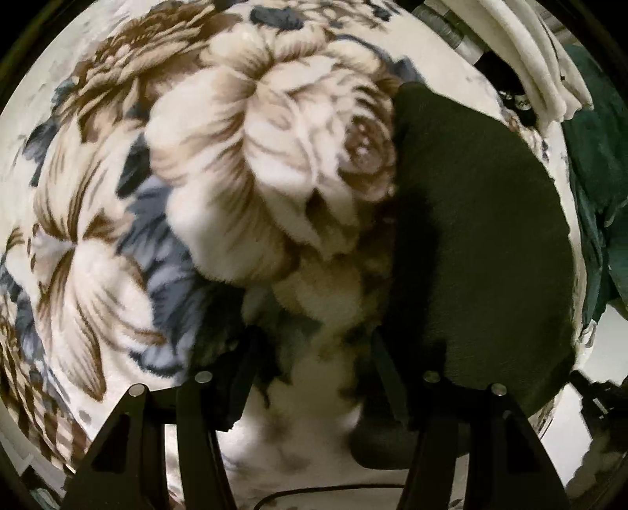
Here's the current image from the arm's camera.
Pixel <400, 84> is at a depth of 0.139 metres.
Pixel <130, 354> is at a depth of 0.091 metres.
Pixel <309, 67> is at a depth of 0.118 metres.
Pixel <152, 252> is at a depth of 0.097 metres.
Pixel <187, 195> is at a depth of 0.101 metres.
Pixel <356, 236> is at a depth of 0.130 metres.
